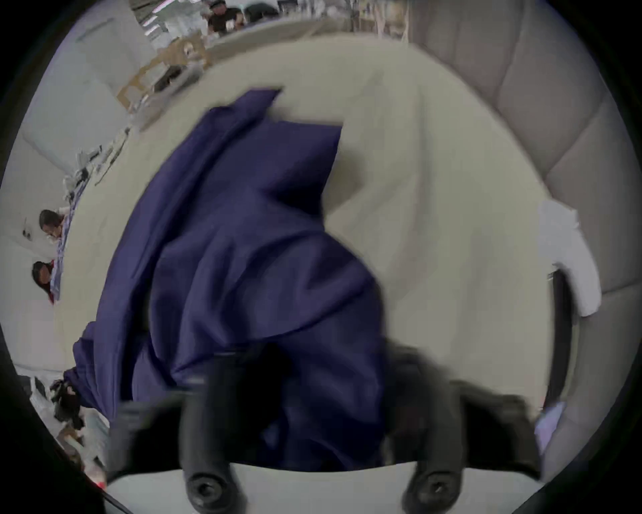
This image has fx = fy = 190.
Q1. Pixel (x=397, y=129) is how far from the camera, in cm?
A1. around 14.8 centimeters

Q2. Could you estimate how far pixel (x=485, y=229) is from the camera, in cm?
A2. around 11.4 centimeters

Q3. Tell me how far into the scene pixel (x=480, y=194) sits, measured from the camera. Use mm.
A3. around 122 millimeters

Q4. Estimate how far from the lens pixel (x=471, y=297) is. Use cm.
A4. around 10.4 centimeters

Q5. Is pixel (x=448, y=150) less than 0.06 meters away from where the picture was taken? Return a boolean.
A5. false

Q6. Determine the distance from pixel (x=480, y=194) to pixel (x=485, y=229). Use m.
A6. around 0.035 meters

